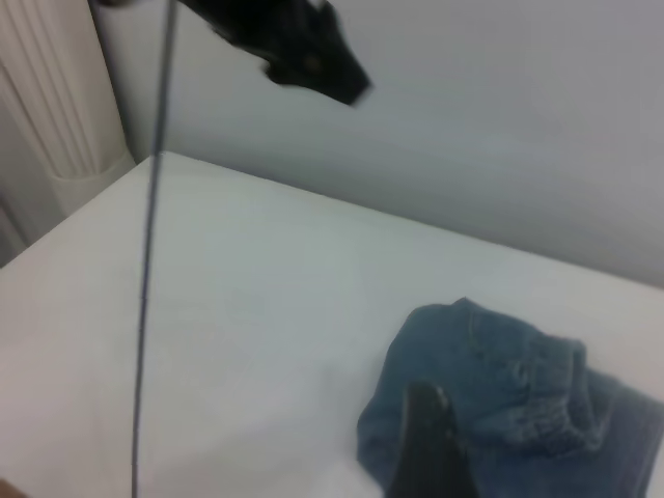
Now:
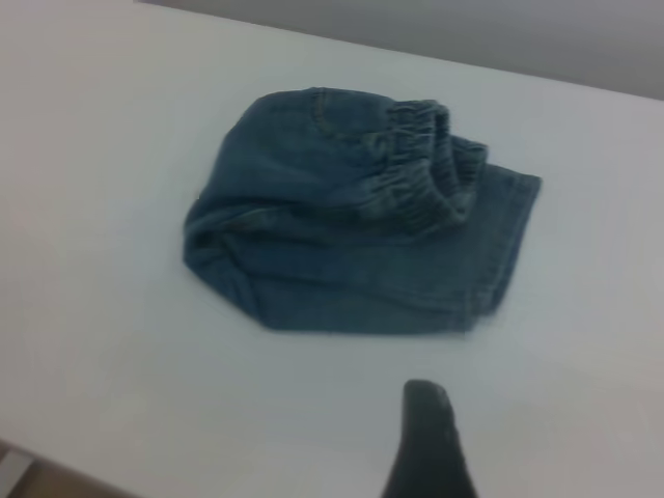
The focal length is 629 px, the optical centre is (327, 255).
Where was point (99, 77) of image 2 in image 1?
[290, 273]
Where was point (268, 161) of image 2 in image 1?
[426, 376]
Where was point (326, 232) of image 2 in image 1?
[474, 450]
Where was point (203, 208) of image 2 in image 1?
[373, 415]
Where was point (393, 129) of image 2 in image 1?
[535, 360]
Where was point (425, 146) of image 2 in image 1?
[564, 382]
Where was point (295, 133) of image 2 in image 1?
[449, 350]
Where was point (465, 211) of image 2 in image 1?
[598, 441]
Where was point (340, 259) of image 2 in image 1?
[485, 476]
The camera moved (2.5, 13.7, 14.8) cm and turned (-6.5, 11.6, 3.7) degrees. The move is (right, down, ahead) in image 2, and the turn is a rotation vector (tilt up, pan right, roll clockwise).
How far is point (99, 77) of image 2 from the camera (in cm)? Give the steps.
Match in image 1: (290, 273)
Lens distortion: small
Corrected for the turn = (290, 273) rotated by (6.5, -11.6, -3.7) degrees = (157, 207)
Parallax in y = 207 - 77 = 130 px
Pixels from centre = 207 - 255 = -48 px
Depth = (focal length * move down - pixels from centre * move ahead) / parallax = (629 * 13.7 - (-48) * 14.8) / 130 = (8617.3 - (-710.4)) / 130 = 9327.7 / 130 = 71.8 cm
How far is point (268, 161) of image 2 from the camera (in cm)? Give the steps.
Match in image 1: (426, 376)
Lens distortion: small
Corrected for the turn = (426, 376) rotated by (6.5, -11.6, -3.7) degrees = (302, 300)
Parallax in y = 300 - 161 = 139 px
Pixels from centre = 300 - 255 = 45 px
Depth = (focal length * move down - pixels from centre * move ahead) / parallax = (629 * 13.7 - 45 * 14.8) / 139 = (8617.3 - 666) / 139 = 7951.3 / 139 = 57.2 cm
